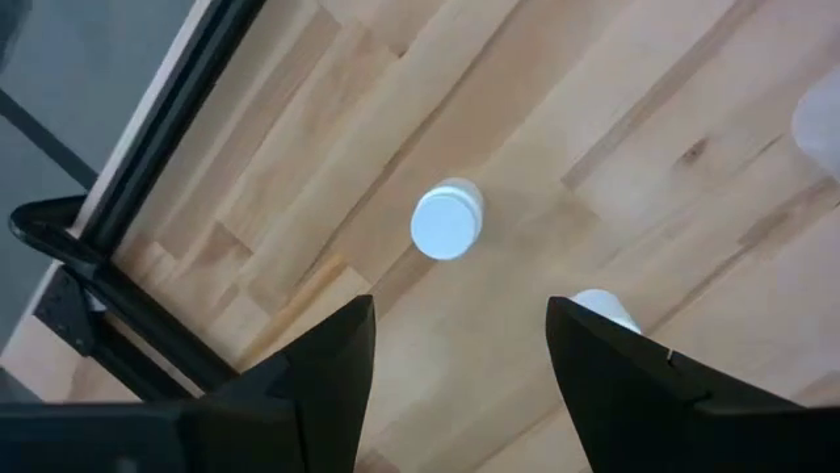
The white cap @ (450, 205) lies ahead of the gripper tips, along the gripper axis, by 12.7 centimetres.
